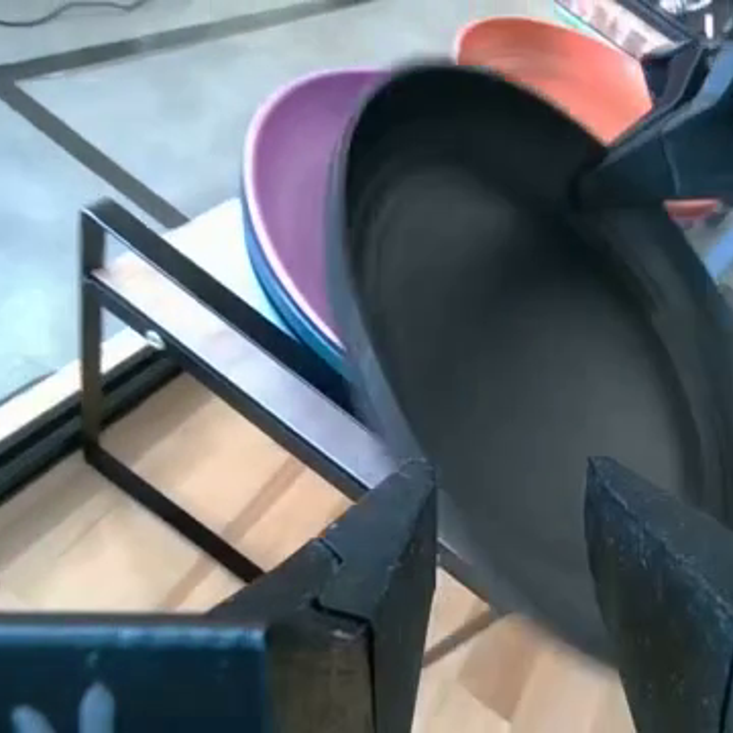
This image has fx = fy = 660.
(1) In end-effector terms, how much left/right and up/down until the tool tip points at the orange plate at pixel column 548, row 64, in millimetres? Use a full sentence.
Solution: Getting the TCP in line with the orange plate at pixel column 548, row 64 takes 51mm to the right and 102mm up.
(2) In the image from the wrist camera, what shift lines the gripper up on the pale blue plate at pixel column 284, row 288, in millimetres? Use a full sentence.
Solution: The alignment correction needed for the pale blue plate at pixel column 284, row 288 in the end effector's frame is 68mm to the left and 8mm up.
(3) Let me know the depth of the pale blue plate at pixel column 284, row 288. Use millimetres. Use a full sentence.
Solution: Looking through the camera, the pale blue plate at pixel column 284, row 288 is about 216mm away.
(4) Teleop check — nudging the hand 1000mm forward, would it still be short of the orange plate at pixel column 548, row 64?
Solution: no
